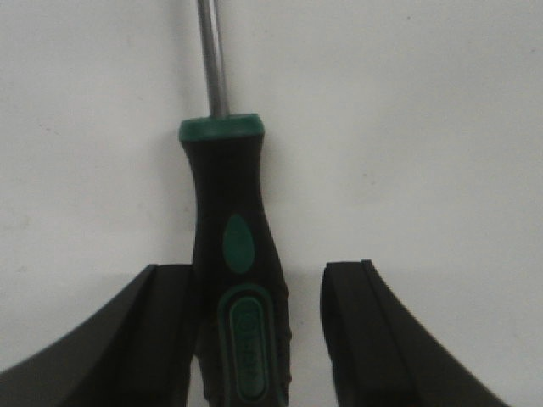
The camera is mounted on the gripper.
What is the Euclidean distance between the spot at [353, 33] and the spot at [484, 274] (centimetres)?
9.5 cm
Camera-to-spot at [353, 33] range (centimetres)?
13.5 cm
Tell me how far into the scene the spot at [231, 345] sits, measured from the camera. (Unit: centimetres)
11.6 cm
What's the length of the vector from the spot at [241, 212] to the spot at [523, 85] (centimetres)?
10.3 cm
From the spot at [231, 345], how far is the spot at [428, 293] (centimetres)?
7.6 cm
